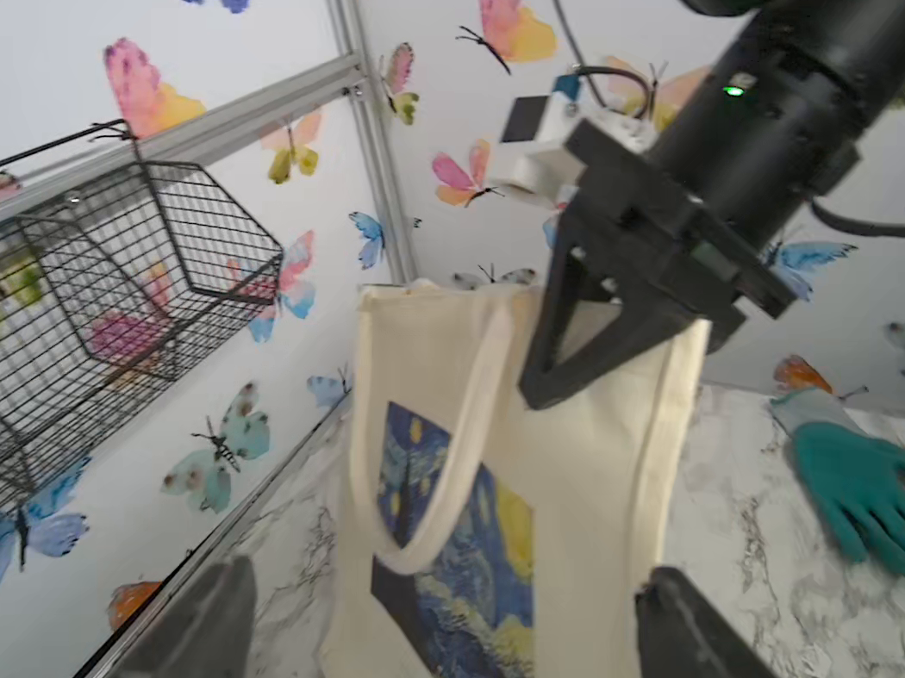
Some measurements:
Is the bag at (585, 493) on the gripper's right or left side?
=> Relative to the end effector, the bag at (585, 493) falls on the right.
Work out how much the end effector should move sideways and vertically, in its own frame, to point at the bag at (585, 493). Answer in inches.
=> In the gripper frame, pointing the fingers straight at the bag at (585, 493) calls for a shift of 2.4 inches to the right and 3.8 inches down.
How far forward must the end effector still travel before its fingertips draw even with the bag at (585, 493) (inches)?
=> The remaining forward travel before the fingers are even with the bag at (585, 493) is 4.2 inches.
